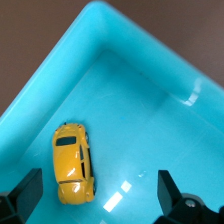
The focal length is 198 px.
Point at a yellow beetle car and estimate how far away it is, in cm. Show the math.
Location: (73, 164)
Edge pixels: (65, 123), (78, 204)
Size in pixels = sqrt((78 - 65)**2 + (204 - 123)**2) = 82 px
Physical size ~ 10.6 cm
Depth = focal length * physical size / size in pixels = 198 * 10.6 / 82 = 25.6 cm
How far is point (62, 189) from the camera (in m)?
0.25
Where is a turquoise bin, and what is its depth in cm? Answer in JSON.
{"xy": [52, 71], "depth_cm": 20.1}
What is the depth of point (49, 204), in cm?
26.9
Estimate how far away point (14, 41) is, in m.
0.29
